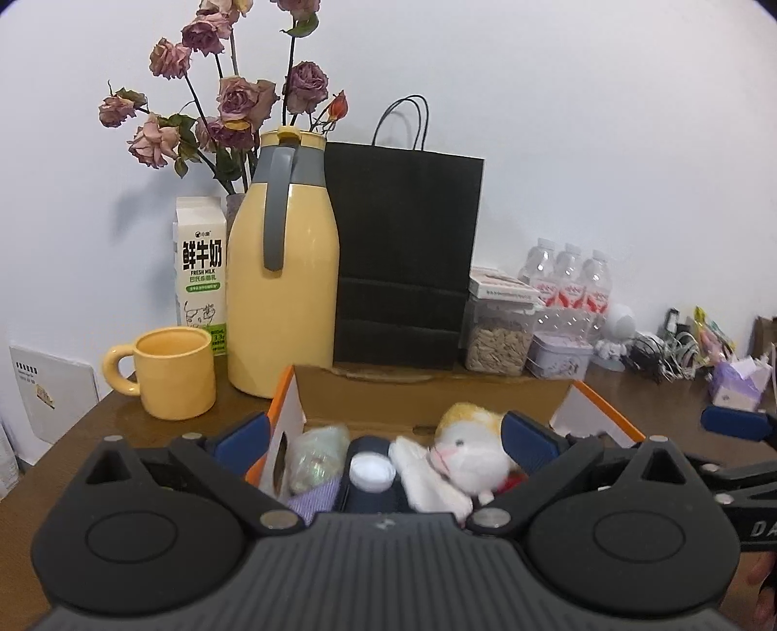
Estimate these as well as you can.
Which is it for the tin at <559, 355> to reach the yellow mug: farther from the camera, or closer to it? closer
Imagine the robot picked up the purple cloth at <316, 500> and placed it at the tin at <559, 355>. Would it have moved the object closer to the camera or farther from the camera? farther
In terms of the image's left and right, which way does the tin at <559, 355> go to reach the black paper bag at <403, 257>? left
In the camera's frame, what displacement brings the black paper bag at <403, 257> to where the yellow thermos jug at <282, 291> is? Give left/right, up/down and forward/back. (Unit: millimetres) 137 mm left, 62 mm down and 143 mm back
